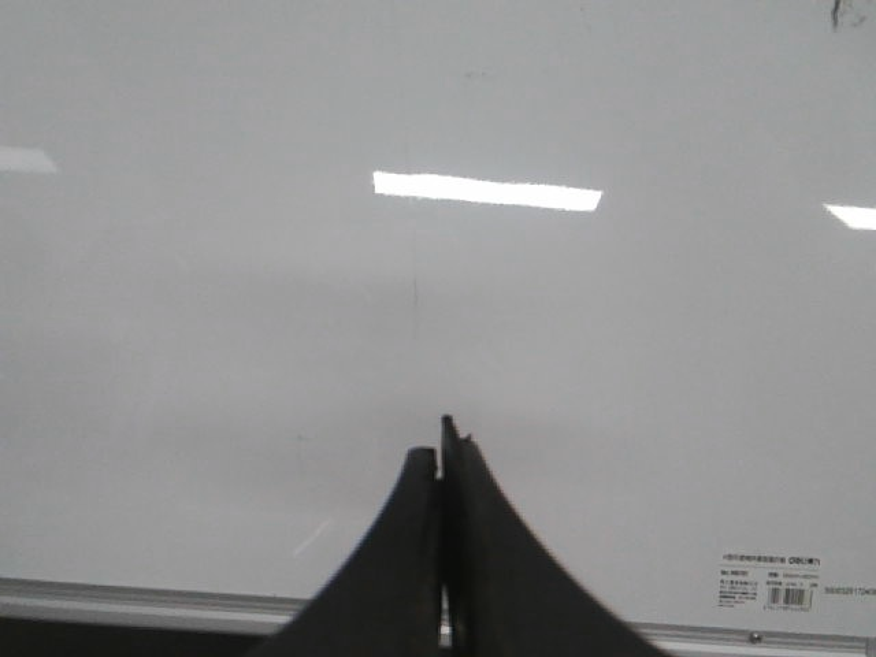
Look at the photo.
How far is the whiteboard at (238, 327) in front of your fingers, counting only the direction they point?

The whiteboard at (238, 327) is 18.5 cm ahead.

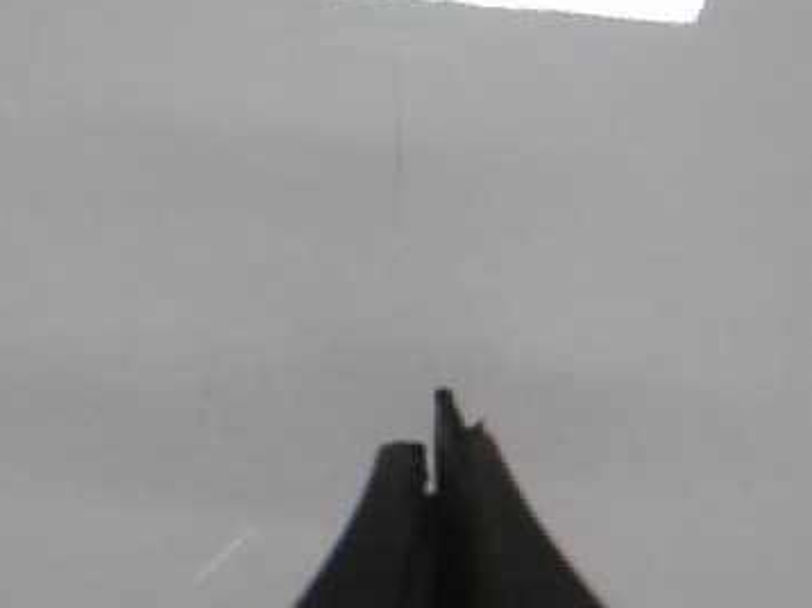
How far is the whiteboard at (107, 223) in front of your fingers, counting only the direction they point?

The whiteboard at (107, 223) is 18.5 cm ahead.

